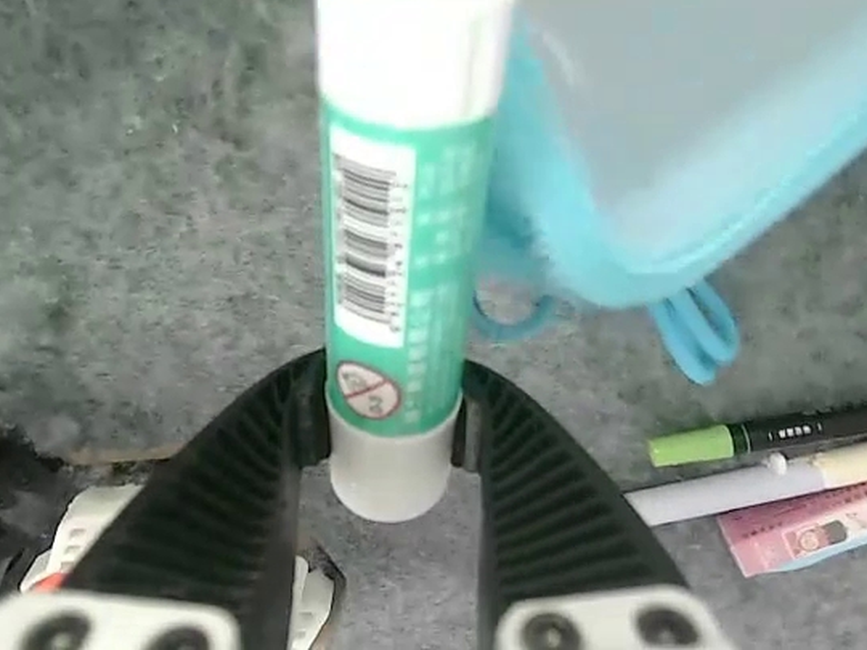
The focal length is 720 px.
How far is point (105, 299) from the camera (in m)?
0.225
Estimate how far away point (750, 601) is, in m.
0.281
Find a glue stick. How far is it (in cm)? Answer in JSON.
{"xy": [415, 15], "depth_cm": 7.4}
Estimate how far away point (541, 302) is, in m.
0.222
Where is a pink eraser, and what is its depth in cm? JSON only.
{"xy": [768, 536], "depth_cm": 24.5}
